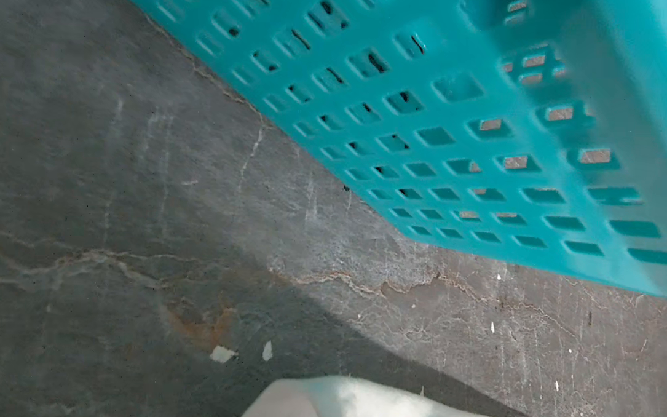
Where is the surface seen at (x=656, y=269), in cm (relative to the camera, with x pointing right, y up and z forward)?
(7.2, -1.3, 9.0)

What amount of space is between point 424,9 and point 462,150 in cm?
2.9

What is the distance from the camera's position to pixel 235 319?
0.117 meters

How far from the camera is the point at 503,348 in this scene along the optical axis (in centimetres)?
20.0

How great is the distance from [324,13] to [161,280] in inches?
2.85

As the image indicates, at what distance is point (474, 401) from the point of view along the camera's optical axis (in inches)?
7.06

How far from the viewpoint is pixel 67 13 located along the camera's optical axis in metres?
0.103

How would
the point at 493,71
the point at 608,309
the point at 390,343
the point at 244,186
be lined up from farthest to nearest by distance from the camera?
1. the point at 608,309
2. the point at 390,343
3. the point at 244,186
4. the point at 493,71

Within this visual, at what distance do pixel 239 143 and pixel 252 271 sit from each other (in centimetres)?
3.6

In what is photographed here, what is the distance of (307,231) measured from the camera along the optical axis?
0.136m

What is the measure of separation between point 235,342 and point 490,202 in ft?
0.254

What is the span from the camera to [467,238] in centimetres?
12.7

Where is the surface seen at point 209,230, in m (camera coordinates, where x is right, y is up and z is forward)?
(-0.035, -0.006, 0.116)

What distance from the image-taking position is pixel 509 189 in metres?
0.089

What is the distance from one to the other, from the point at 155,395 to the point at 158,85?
0.076 m

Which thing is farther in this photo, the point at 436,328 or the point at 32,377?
the point at 436,328

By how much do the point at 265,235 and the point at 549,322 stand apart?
18.9 centimetres

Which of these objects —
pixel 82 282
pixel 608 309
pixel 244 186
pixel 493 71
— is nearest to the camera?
pixel 493 71

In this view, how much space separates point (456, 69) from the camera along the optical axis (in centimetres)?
7.3

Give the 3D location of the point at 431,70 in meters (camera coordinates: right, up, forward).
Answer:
(0.017, 0.022, 0.074)

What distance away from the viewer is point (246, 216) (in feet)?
0.406

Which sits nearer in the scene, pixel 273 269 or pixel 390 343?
pixel 273 269

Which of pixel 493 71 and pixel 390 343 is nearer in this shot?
pixel 493 71
